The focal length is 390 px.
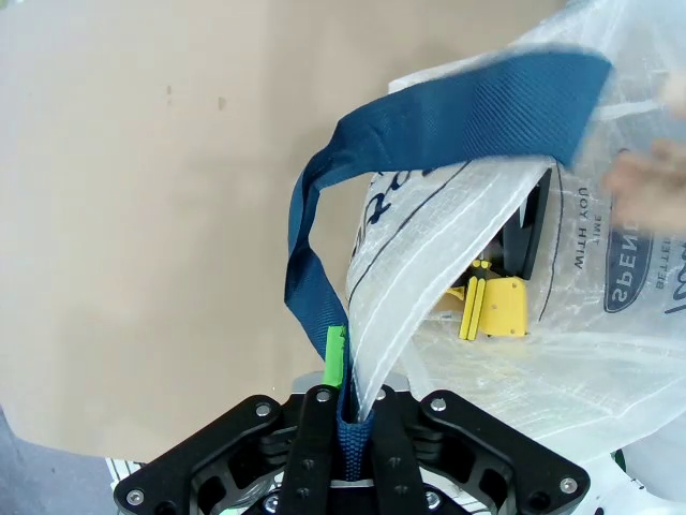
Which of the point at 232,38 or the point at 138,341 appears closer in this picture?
the point at 232,38

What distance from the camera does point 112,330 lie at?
0.37 metres

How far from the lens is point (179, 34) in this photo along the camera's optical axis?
0.33 meters

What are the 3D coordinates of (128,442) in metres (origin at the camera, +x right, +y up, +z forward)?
(-0.265, -0.222, 0.393)

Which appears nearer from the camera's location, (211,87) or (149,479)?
(149,479)

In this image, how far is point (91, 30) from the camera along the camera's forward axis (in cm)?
31.3

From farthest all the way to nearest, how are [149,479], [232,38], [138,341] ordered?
[138,341] → [232,38] → [149,479]

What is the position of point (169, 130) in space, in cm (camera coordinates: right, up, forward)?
(-17.1, 13.1, 34.5)

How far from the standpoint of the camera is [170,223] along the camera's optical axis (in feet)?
1.18

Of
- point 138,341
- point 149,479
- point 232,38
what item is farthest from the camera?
point 138,341

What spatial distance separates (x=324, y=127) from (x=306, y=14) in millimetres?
125

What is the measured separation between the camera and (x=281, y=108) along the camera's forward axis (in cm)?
35.3

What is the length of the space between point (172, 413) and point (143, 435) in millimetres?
57

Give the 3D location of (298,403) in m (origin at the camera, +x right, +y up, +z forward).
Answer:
(-0.014, -0.043, 0.114)

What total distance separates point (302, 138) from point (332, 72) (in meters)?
0.07

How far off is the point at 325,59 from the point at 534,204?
0.25 meters

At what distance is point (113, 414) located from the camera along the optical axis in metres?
0.39

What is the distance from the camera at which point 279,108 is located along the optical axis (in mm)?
353

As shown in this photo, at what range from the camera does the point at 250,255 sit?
1.223 ft

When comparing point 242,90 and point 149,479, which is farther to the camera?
point 242,90

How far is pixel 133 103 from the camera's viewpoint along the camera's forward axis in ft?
1.10

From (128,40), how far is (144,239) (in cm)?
21.9

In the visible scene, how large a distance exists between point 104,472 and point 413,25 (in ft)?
6.33
